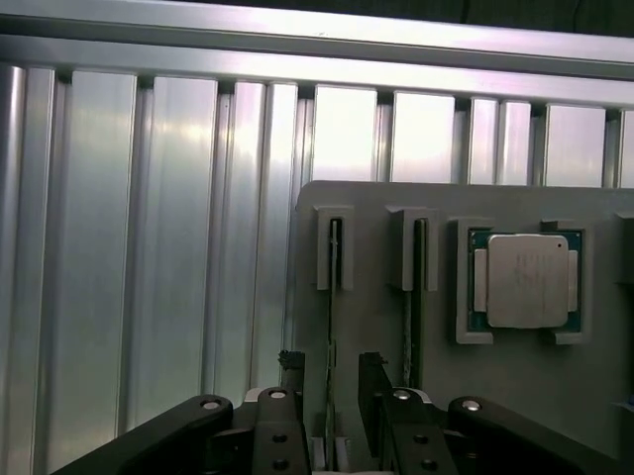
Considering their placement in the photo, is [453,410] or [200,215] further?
[200,215]

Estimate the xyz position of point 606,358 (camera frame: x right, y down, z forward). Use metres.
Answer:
(0.144, 0.058, 0.191)

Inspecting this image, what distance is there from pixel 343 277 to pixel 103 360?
4.94 inches

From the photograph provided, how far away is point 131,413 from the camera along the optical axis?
7.47 inches

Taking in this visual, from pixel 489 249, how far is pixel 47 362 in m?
0.217

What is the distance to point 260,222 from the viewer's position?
0.193 meters

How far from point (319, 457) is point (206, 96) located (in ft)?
0.584

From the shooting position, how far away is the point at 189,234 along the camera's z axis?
19.1 centimetres

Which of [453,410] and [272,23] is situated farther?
[272,23]

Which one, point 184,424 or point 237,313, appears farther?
point 237,313

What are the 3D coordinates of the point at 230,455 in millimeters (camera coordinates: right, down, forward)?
(-21, 52, 93)

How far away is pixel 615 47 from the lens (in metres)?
0.199

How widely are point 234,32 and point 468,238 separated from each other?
0.151 metres

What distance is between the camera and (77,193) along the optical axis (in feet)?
0.619

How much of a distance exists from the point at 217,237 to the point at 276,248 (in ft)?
0.098

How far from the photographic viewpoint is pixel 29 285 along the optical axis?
0.188 m

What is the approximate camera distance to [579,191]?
192 millimetres

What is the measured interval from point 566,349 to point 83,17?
0.937 feet

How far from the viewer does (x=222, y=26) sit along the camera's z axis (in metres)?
0.190

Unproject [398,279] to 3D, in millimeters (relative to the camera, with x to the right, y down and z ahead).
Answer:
(36, 17, 172)

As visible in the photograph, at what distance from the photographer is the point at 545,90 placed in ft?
0.649
